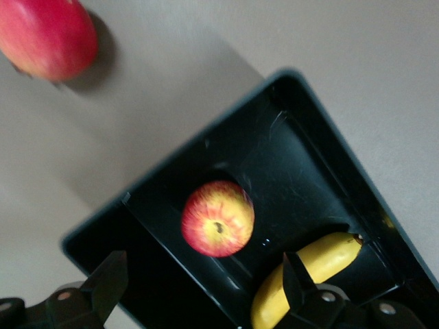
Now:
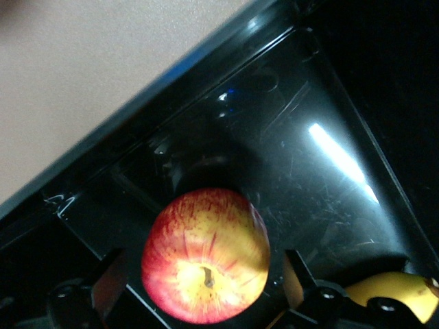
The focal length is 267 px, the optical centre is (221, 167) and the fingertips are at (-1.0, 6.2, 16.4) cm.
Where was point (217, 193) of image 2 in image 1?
[223, 183]
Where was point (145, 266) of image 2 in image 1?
[184, 222]
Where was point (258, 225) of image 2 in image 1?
[247, 201]
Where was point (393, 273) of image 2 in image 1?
[336, 233]
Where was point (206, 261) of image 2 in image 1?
[218, 218]
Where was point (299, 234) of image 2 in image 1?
[275, 210]
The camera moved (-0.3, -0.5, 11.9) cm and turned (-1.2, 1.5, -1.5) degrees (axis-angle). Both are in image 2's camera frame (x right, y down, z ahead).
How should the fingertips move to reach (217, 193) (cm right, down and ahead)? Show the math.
In image 1: (223, 183)
Lens distortion: small
Corrected for the turn = (223, 183) rotated by (1.2, -1.5, 1.5) degrees = (216, 177)
Disparity in y = 177 − 193 = -16 px
Pixels from centre = 177 − 167 = 10 px
Depth = (focal length × move down − pixels from centre × move ahead) / disparity = (267 × (-0.5) − 10 × 11.9) / (-16) = (-133.5 − 119) / (-16) = -252.5 / (-16) = 15.8 cm
Right of the camera = (x − centre x) × depth / focal length = (217 − 221) × 15.8 / 267 = -0.2 cm
Down from the camera = (y − centre y) × depth / focal length = (193 − 167) × 15.8 / 267 = 1.5 cm
Offset = (right, down, depth) − fingertips = (-0.2, 1.5, 15.8) − (-1.0, 6.2, 16.4) = (0.8, -4.7, -0.6) cm
Between the fingers? no
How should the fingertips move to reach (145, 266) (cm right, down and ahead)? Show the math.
In image 1: (184, 222)
Lens distortion: small
Corrected for the turn = (184, 222) rotated by (1.2, -1.5, 1.5) degrees = (176, 215)
Disparity in y = 215 − 266 = -51 px
Pixels from centre = 215 − 167 = 48 px
Depth = (focal length × move down − pixels from centre × move ahead) / disparity = (267 × (-0.5) − 48 × 11.9) / (-51) = (-133.5 − 571.2) / (-51) = -704.7 / (-51) = 13.8 cm
Right of the camera = (x − centre x) × depth / focal length = (145 − 221) × 13.8 / 267 = -3.9 cm
Down from the camera = (y − centre y) × depth / focal length = (266 − 167) × 13.8 / 267 = 5.1 cm
Offset = (right, down, depth) − fingertips = (-3.9, 5.1, 13.8) − (-1.0, 6.2, 16.4) = (-2.9, -1.1, -2.6) cm
Between the fingers? maybe
